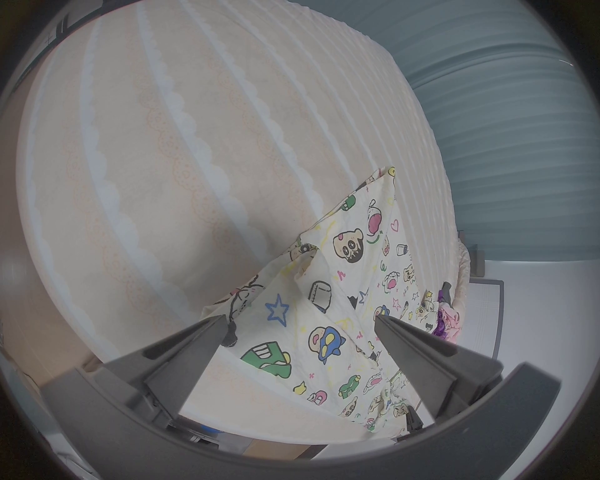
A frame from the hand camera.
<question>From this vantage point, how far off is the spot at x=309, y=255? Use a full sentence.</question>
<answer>From where the picture was taken, the spot at x=309, y=255 is about 14.6cm away.</answer>
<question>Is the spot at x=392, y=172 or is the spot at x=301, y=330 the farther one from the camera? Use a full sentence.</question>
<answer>Of the spot at x=392, y=172 and the spot at x=301, y=330, the one farther from the camera is the spot at x=392, y=172.</answer>
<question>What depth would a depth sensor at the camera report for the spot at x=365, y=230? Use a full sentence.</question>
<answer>The distance from the camera to the spot at x=365, y=230 comes out to 20.3cm.</answer>
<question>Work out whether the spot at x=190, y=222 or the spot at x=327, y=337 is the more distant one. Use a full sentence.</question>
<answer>As for the spot at x=190, y=222 and the spot at x=327, y=337, the farther away is the spot at x=327, y=337.</answer>
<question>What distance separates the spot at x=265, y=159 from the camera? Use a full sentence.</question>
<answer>In this image, the depth of the spot at x=265, y=159 is roughly 14.0cm.</answer>
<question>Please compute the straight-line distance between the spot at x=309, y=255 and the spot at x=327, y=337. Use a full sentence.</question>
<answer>The Euclidean distance from the spot at x=309, y=255 to the spot at x=327, y=337 measures 9.5cm.</answer>
